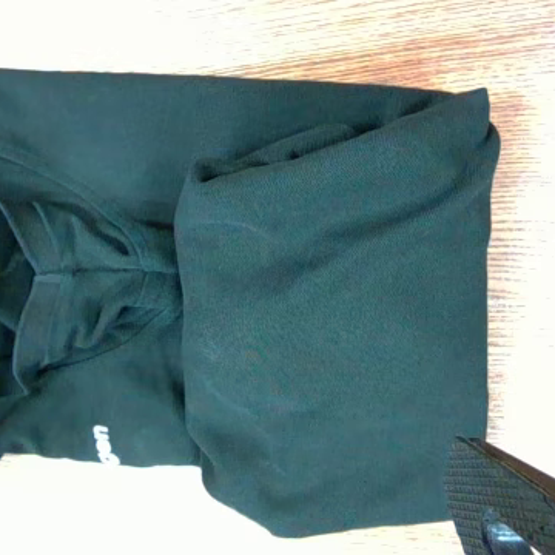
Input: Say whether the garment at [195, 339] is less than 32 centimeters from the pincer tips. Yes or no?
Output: Yes.
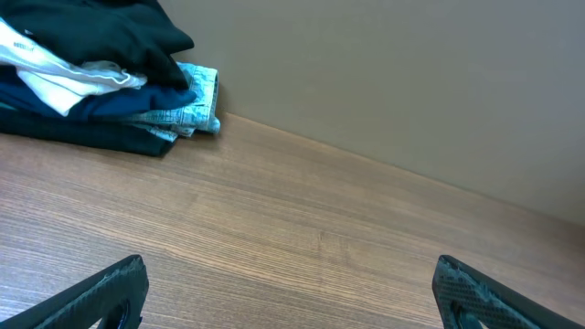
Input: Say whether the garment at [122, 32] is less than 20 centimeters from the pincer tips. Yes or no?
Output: No.
